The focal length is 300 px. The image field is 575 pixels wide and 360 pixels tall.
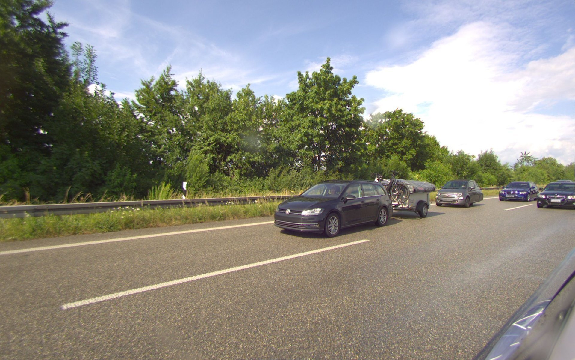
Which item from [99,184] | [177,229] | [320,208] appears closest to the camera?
[320,208]

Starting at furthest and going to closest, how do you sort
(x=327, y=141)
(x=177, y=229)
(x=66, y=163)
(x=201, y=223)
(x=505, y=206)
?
(x=327, y=141), (x=505, y=206), (x=66, y=163), (x=201, y=223), (x=177, y=229)

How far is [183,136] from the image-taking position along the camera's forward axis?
19410mm

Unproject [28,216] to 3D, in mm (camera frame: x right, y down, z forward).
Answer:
(-6438, 971, 7514)

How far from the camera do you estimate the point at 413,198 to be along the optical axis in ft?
37.0

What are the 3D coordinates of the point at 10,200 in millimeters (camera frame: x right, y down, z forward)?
(-8219, 684, 8935)

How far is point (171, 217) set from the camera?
966 cm

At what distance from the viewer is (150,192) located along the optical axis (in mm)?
10923

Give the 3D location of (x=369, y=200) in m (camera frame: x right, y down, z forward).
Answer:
(2.48, 0.67, 8.58)

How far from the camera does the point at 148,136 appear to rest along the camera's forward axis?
68.2 ft

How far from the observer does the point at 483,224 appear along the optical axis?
9.56m

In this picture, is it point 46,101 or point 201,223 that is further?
point 46,101

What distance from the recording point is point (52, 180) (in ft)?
33.2

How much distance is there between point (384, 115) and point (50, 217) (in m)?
34.6

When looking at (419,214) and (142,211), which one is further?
(419,214)

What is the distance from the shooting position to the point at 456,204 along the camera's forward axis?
16.7m

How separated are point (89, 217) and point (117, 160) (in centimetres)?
391

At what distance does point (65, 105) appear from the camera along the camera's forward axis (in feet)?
36.9

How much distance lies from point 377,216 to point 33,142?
44.3ft

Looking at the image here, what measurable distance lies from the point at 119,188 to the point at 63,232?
11.5ft

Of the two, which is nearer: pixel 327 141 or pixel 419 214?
pixel 419 214

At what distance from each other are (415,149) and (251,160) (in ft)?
70.8

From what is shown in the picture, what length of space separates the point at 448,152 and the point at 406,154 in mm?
11853
